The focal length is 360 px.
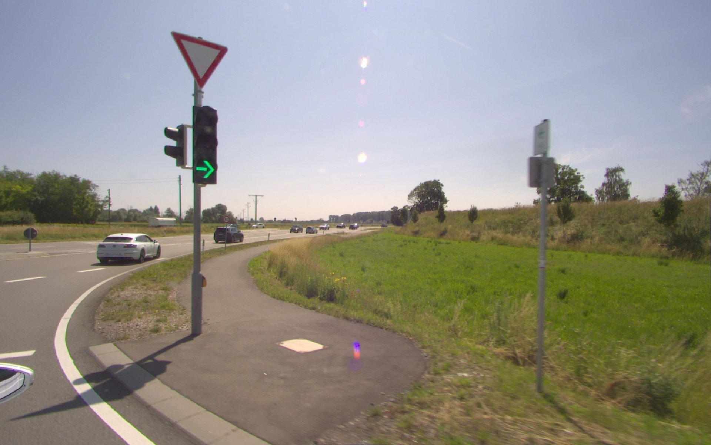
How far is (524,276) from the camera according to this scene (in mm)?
21549

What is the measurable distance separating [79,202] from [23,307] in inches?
1708

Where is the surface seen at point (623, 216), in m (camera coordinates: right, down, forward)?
(31.53, -1.51, 42.92)

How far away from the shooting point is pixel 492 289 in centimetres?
1642

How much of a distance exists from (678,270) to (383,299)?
24.1m

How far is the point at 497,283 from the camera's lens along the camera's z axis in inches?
736

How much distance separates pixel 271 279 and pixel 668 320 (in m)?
14.4

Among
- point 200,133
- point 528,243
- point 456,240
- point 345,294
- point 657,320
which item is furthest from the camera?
point 456,240

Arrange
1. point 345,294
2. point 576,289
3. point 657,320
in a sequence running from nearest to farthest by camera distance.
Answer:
point 345,294 → point 657,320 → point 576,289

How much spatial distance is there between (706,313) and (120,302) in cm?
1848

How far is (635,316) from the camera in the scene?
1259 cm

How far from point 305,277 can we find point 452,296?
22.0 ft

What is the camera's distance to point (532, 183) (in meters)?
3.62

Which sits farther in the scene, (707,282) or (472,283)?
(707,282)

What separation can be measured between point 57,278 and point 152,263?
20.7 ft

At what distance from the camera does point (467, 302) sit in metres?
14.4

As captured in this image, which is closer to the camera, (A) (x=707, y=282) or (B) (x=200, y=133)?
(B) (x=200, y=133)

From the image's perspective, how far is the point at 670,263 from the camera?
93.3 ft

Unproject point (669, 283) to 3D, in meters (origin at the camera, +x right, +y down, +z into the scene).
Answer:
(16.84, 2.78, 19.50)

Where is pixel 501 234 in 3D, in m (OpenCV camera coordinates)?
(22.75, 0.75, 56.77)

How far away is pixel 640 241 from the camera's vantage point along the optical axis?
37013 millimetres

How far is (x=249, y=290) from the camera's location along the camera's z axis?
1156cm

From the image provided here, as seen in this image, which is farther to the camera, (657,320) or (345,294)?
(657,320)
